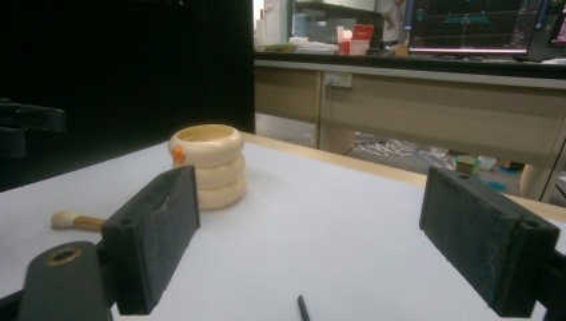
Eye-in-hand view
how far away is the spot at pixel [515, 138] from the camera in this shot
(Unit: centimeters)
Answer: Around 136.2 cm.
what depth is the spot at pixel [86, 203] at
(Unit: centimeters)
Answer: About 41.6 cm.
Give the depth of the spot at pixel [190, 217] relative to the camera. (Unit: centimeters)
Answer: 9.4 cm.
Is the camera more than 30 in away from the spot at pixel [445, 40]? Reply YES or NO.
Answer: YES.
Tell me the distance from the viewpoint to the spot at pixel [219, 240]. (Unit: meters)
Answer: Maybe 0.345 m.
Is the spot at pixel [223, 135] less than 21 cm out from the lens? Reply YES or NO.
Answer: NO.
